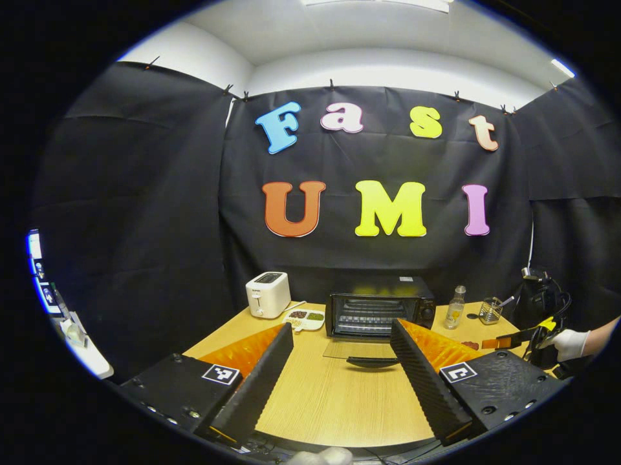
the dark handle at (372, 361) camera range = 0.40 meters
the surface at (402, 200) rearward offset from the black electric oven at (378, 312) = 0.19 meters
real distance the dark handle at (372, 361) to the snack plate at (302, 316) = 0.36 meters
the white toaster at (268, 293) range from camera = 0.70 meters
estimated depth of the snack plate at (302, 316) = 0.71 meters
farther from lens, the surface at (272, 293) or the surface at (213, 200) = The surface at (213, 200)
